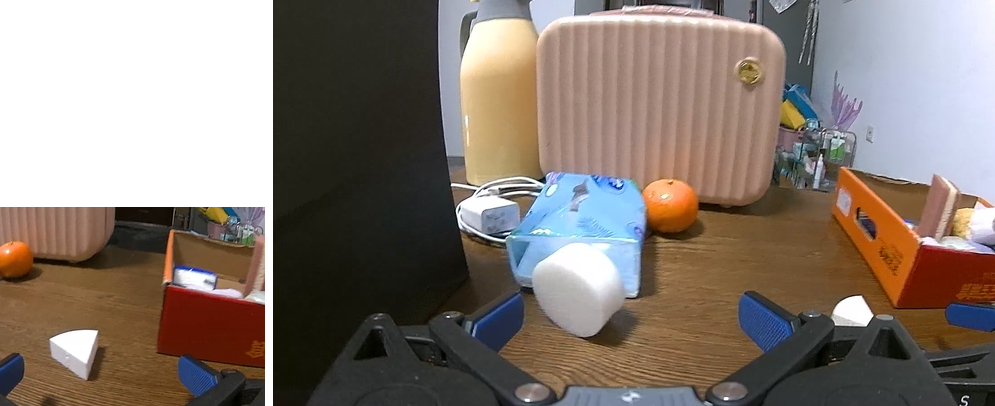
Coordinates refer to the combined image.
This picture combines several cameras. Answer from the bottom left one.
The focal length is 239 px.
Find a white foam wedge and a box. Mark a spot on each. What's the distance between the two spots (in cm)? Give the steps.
White foam wedge: pixel (76, 350), depth: about 19.1 cm
Box: pixel (229, 325), depth: about 18.2 cm
Difference across the image: about 13.1 cm
Depth difference = 19.1 - 18.2 = 0.9 cm
Distance = sqrt(difference across the image^2 + depth difference^2) = sqrt(13.1^2 + 0.9^2) = 13.1 cm
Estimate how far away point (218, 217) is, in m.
2.178
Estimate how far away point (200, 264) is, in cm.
38.9
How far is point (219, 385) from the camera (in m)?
0.076
